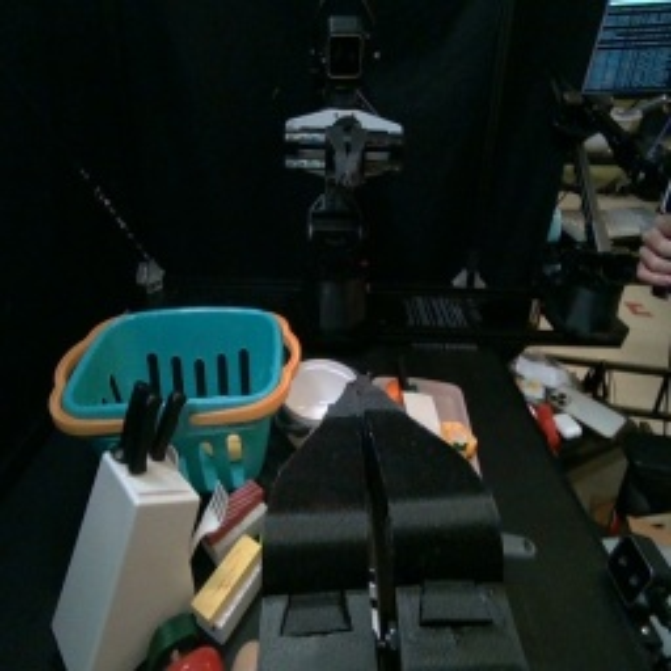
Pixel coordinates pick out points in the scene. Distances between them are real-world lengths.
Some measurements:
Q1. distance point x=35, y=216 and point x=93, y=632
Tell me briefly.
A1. ~19.5 inches

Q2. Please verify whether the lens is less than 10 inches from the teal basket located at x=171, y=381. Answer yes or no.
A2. No.

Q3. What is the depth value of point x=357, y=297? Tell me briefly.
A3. Around 29.2 inches.

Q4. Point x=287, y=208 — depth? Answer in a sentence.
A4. It's 34.2 inches away.

